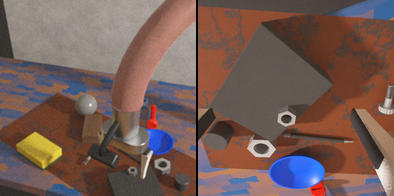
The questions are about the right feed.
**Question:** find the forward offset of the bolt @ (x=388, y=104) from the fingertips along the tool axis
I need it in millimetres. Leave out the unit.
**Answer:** 79

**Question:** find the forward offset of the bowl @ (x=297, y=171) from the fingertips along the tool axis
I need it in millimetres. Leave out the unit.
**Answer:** 84

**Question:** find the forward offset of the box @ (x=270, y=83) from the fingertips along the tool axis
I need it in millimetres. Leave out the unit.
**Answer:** 56

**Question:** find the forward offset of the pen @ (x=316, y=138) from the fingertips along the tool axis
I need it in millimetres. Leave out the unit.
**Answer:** 83

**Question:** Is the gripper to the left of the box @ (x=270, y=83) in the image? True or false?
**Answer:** false

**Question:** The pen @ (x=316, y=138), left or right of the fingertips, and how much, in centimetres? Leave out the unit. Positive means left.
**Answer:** -4.2

